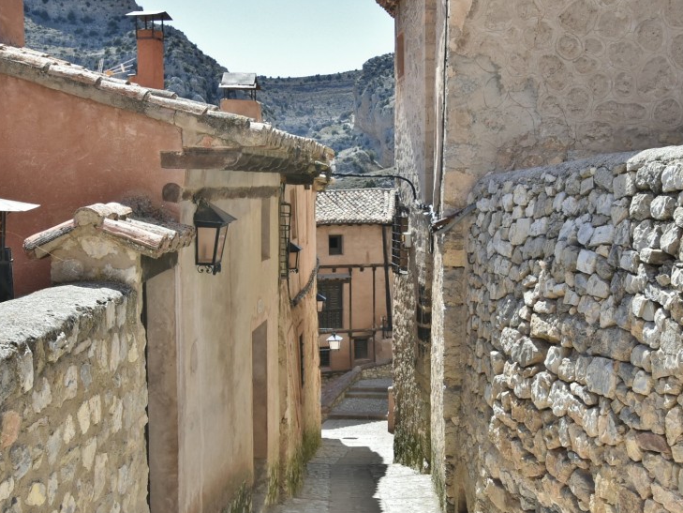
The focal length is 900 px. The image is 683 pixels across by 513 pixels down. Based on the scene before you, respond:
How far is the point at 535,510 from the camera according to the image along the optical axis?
6.24 metres

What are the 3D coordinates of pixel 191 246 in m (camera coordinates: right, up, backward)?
(-1.06, 0.07, -6.50)

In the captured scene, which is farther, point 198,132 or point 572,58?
point 572,58

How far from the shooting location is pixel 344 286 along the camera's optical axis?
97.0 feet

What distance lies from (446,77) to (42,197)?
3.70 metres

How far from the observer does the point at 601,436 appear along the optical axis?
198 inches

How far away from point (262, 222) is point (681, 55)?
189 inches

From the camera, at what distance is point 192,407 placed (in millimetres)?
6447

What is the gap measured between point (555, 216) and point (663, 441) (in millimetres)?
2036

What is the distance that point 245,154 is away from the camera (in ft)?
23.3

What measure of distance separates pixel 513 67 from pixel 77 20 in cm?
4584

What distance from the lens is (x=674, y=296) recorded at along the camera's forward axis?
166 inches

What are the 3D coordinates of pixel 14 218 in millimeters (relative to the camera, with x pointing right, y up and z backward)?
(-2241, 262, -6340)

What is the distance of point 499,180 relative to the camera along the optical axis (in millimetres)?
7375

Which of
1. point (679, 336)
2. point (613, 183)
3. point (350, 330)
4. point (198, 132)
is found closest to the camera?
point (679, 336)

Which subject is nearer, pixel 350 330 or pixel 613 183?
pixel 613 183

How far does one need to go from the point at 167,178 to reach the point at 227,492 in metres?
3.09

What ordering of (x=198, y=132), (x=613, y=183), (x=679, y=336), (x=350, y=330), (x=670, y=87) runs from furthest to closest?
(x=350, y=330), (x=670, y=87), (x=198, y=132), (x=613, y=183), (x=679, y=336)

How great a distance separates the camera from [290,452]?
11.6 metres

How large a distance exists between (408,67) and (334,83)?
5074cm

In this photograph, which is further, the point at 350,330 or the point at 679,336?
the point at 350,330

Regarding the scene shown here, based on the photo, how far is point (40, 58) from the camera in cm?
631

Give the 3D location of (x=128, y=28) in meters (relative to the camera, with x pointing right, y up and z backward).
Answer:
(-11.12, 11.93, -48.28)
